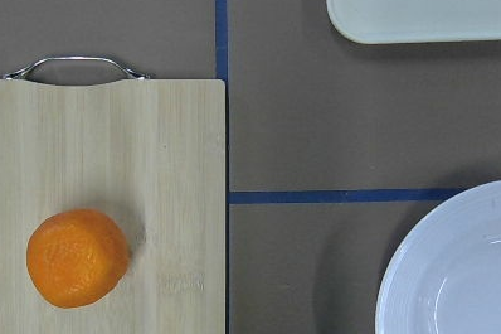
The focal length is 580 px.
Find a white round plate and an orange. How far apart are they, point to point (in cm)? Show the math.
White round plate: at (484, 293), depth ~ 47.5 cm
Orange: at (78, 252), depth ~ 41.2 cm
Gap in the image plane ~ 32.1 cm
Depth gap = 47.5 - 41.2 = 6.3 cm
Total distance = sqrt(gap in the image plane**2 + depth gap**2) = sqrt(32.1**2 + 6.3**2) = 32.7 cm
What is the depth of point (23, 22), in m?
0.47
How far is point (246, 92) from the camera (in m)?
0.47
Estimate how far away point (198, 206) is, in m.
0.47
